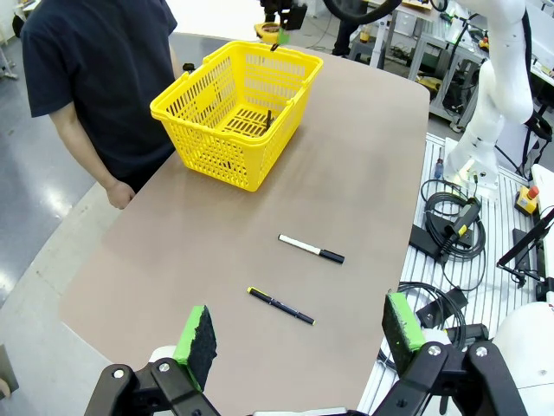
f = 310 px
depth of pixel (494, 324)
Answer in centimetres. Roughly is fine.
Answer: about 66 centimetres
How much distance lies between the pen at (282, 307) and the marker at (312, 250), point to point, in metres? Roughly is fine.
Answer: about 0.13 metres
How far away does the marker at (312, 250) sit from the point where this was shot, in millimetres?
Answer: about 607 millimetres
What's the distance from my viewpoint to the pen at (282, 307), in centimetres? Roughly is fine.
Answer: about 54 centimetres
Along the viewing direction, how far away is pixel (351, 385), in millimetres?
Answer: about 463 millimetres
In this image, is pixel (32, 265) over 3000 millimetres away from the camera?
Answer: nope
